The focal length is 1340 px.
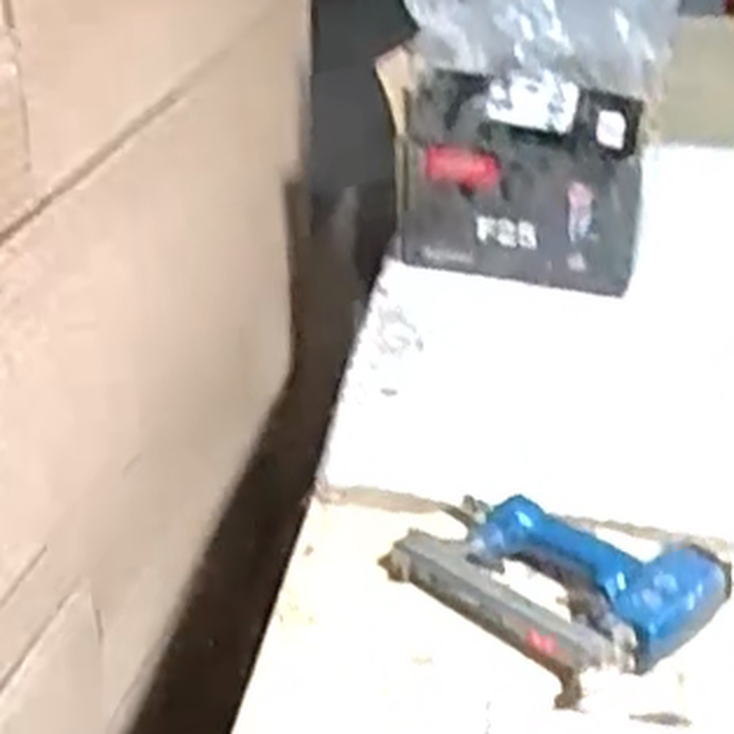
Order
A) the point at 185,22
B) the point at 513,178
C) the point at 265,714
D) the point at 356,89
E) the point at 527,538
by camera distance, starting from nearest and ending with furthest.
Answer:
the point at 265,714
the point at 527,538
the point at 185,22
the point at 513,178
the point at 356,89

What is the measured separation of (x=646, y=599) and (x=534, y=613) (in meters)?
0.077

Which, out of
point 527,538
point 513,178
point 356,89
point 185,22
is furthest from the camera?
point 356,89

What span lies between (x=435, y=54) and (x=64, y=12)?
0.345 meters

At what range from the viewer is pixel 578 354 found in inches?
48.35

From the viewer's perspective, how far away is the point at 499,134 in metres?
1.144

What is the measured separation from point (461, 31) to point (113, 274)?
378 mm

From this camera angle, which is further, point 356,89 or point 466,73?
point 356,89

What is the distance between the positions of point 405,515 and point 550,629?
5.90 inches

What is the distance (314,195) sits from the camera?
5.049 ft

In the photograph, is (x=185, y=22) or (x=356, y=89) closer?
(x=185, y=22)

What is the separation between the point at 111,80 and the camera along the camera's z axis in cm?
103.3

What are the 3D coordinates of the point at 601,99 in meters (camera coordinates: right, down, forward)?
(0.190, -0.216, 1.085)

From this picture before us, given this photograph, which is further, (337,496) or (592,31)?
(592,31)

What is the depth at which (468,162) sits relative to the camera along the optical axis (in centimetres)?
118.2

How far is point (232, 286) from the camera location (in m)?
1.231

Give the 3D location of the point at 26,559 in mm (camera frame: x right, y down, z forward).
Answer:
(-242, 138, 970)

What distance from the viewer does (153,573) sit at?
1156 mm

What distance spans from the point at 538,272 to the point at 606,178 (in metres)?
0.141

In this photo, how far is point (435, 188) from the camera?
4.036 ft

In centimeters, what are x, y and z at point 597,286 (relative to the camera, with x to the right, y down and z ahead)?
(21.5, -7.5, 124.5)

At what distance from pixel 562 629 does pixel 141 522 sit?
1.391 feet

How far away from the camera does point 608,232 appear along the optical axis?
3.885ft
